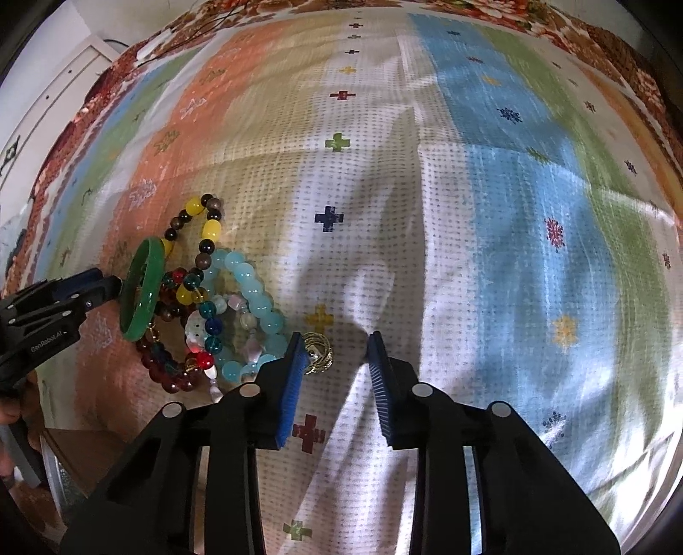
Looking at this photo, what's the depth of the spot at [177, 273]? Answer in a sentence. From where the picture was taken, the spot at [177, 273] is about 13 cm away.
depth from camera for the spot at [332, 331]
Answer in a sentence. In this image, the depth of the spot at [332, 331] is roughly 12 cm.
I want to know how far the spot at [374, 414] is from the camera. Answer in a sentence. Relative to the camera, the spot at [374, 414] sits at a depth of 11 cm.
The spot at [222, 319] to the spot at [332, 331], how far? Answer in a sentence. The distance separating the spot at [222, 319] and the spot at [332, 331] is roughly 6 cm.
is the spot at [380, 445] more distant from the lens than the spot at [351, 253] no
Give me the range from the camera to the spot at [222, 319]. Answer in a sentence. The spot at [222, 319] is at a depth of 13 cm.
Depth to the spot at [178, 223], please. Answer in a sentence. Along the camera's viewing axis, the spot at [178, 223] is 16 cm out.
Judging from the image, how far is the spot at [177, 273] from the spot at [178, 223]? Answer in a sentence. The spot at [177, 273] and the spot at [178, 223] are 6 cm apart.
